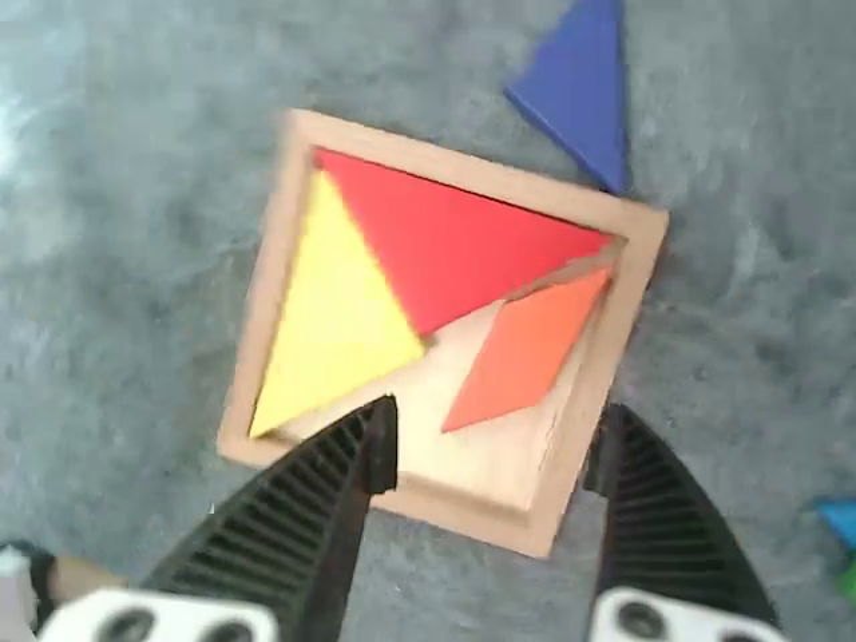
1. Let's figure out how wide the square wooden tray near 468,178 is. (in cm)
The square wooden tray near 468,178: about 12cm.
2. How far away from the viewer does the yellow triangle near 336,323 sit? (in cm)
20cm, roughly.
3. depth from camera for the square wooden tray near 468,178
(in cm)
Maybe 19cm.
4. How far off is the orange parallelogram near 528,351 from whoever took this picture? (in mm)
Its depth is about 194mm.
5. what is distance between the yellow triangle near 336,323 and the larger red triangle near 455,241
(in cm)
The distance is about 5cm.
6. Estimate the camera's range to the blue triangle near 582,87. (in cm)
Estimated at 18cm.
